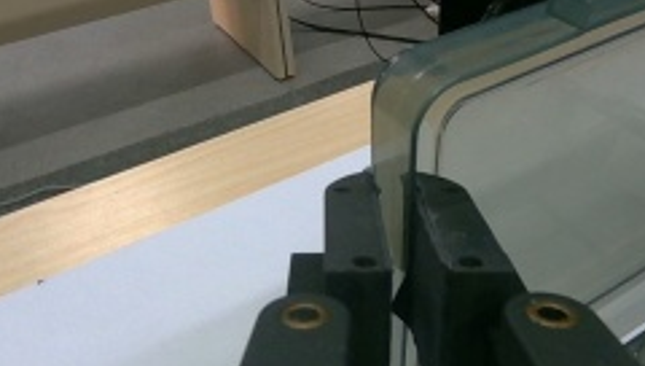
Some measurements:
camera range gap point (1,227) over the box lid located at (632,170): 175 mm
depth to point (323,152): 397 mm
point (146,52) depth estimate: 2046 mm
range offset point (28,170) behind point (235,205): 1215 mm
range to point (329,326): 69 mm
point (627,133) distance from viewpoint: 177 mm
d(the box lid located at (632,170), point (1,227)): 349 mm
